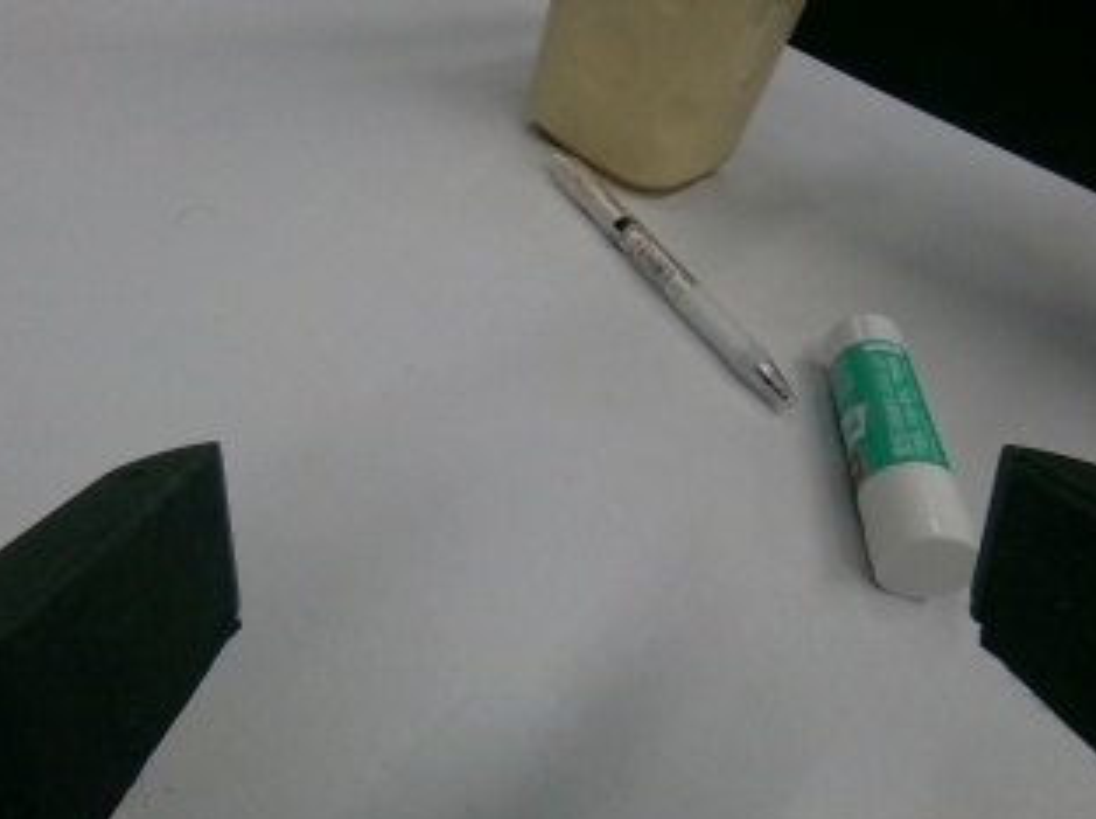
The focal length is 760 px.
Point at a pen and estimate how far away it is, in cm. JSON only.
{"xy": [663, 271], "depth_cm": 26.9}
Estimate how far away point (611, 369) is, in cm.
23.7
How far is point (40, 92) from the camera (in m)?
0.263
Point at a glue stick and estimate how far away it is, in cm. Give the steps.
Pixel: (919, 530)
Edge pixels: (850, 467), (938, 445)
Size in the image = √((938 - 850)² + (467 - 445)²) = 91 px
Real size ≈ 2.4 cm
Distance = focal length · real size / size in the image = 760 · 2.4 / 91 = 20.0 cm
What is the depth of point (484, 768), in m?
0.143
